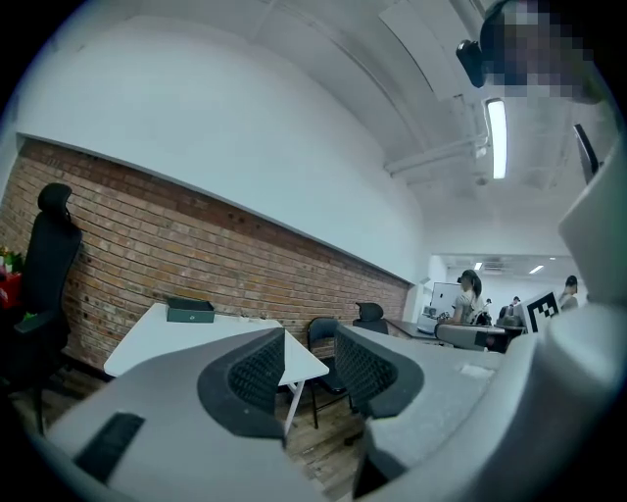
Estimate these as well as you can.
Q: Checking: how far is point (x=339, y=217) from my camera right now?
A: 4.1 feet.
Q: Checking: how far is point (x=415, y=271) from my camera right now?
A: 8.2 feet.
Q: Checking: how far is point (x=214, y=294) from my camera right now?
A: 2.7 feet.
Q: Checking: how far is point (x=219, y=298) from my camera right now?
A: 2.7 feet.
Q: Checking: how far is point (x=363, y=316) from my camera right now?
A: 3.7 feet.
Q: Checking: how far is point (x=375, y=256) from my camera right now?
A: 5.2 feet.
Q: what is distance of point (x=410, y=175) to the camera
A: 7.3 feet.
